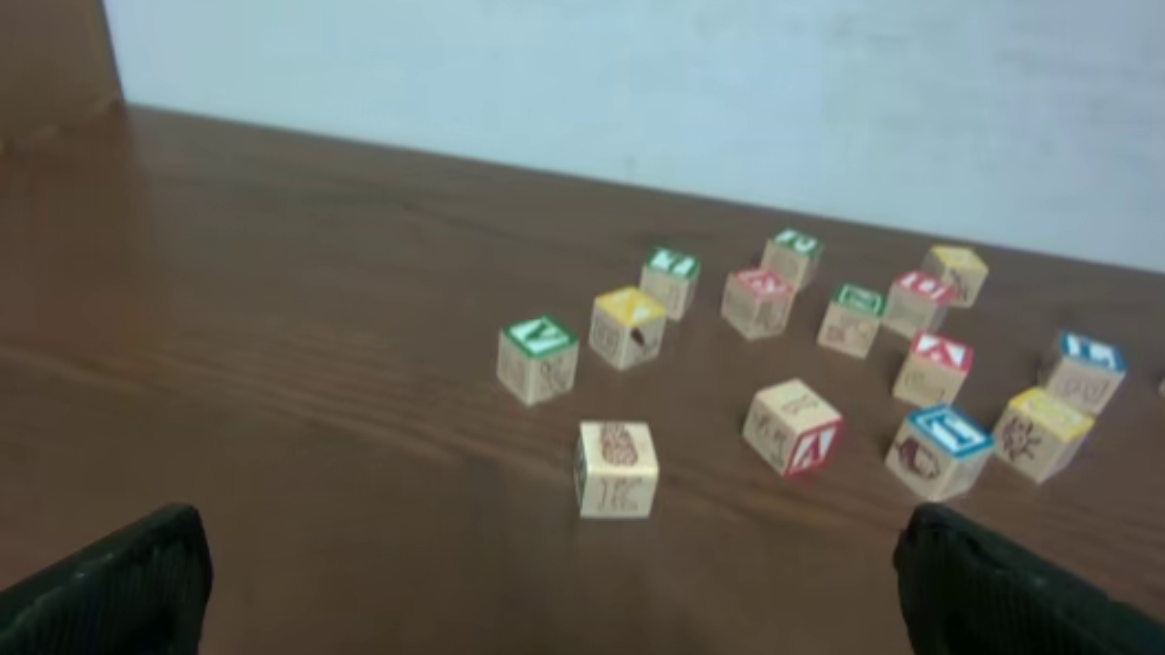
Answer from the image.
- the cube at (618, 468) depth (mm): 293
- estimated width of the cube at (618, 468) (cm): 3
